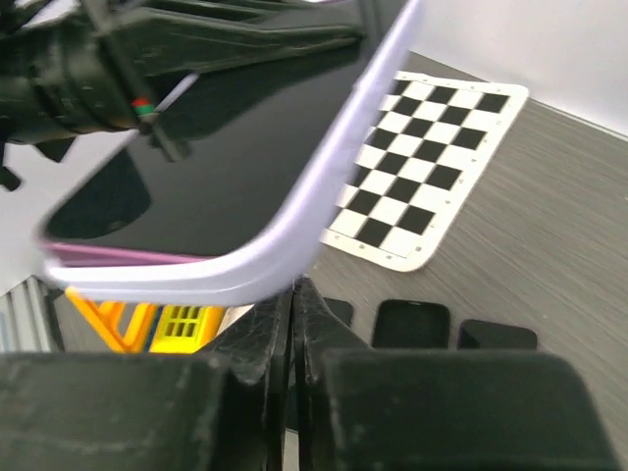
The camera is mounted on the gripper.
Input: The spot at pixel [133, 195] is how far from the camera, in inches? Answer in a sentence.
Output: The camera depth at the spot at pixel [133, 195] is 4.0 inches.
Input: What's the range from the camera to the spot at pixel [121, 333], in inches? Answer in a sentence.
Output: The range from the camera to the spot at pixel [121, 333] is 20.1 inches.
Input: The spot at pixel [446, 111] and the spot at pixel [341, 273]: which is further from the camera? Answer in a sentence.
Output: As for the spot at pixel [446, 111] and the spot at pixel [341, 273], the farther away is the spot at pixel [446, 111].
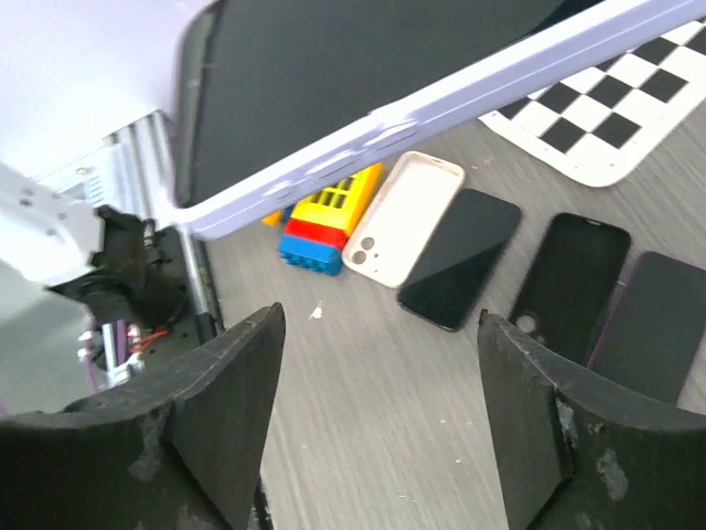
Input: The spot at pixel [428, 237] is how far from the camera, in inches? Answer in a sentence.
Output: The camera depth at the spot at pixel [428, 237] is 19.1 inches.
Input: What's the range from the camera to the spot at pixel [475, 125], in inches? Answer in a sentence.
Output: The range from the camera to the spot at pixel [475, 125] is 20.8 inches.
Input: The spot at pixel [703, 30] and the spot at pixel [633, 31]: which is further from the camera? Answer in a sentence.
Output: As for the spot at pixel [703, 30] and the spot at pixel [633, 31], the farther away is the spot at pixel [703, 30].
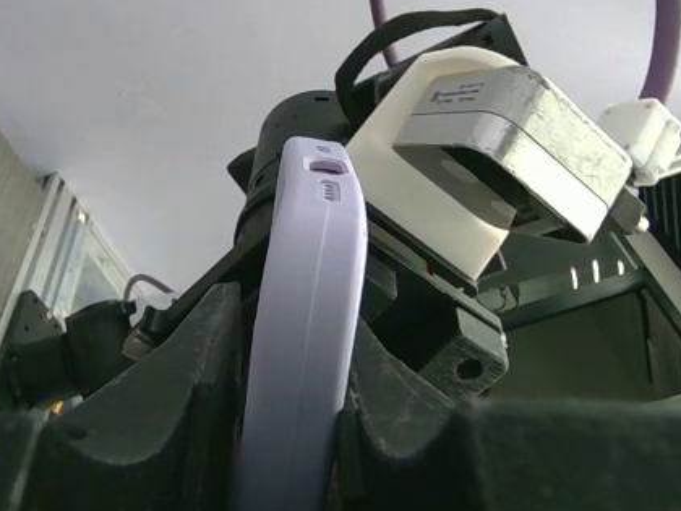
Input: The spot at pixel [21, 252] is how far from the camera, in inches? Answer in a sentence.
Output: The camera depth at the spot at pixel [21, 252] is 29.5 inches.
Input: What's the range from the camera to the spot at pixel [344, 252], in inches? Answer in a sentence.
Output: The range from the camera to the spot at pixel [344, 252] is 3.7 inches.
Input: The spot at pixel [12, 2] and the spot at pixel [566, 307]: which is further from the camera? Answer in a sentence.
Output: As for the spot at pixel [12, 2] and the spot at pixel [566, 307], the farther away is the spot at pixel [566, 307].
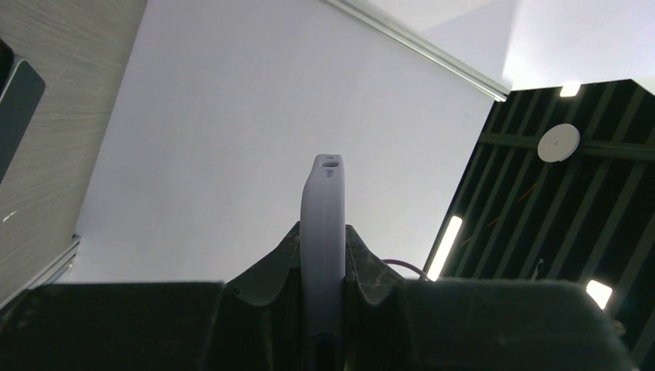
Input: The spot at pixel [510, 152] is how far from the camera, in inches? Answer in a sentence.
Output: The camera depth at the spot at pixel [510, 152] is 93.4 inches.
Input: What's the range from the camera to the spot at pixel [107, 90], in inches? Answer in a sentence.
Output: The range from the camera to the spot at pixel [107, 90] is 24.4 inches.
Input: The spot at pixel [217, 241] and the spot at pixel [496, 241]: which is further from the camera? Answer in a sentence.
Output: As for the spot at pixel [217, 241] and the spot at pixel [496, 241], the farther away is the spot at pixel [496, 241].
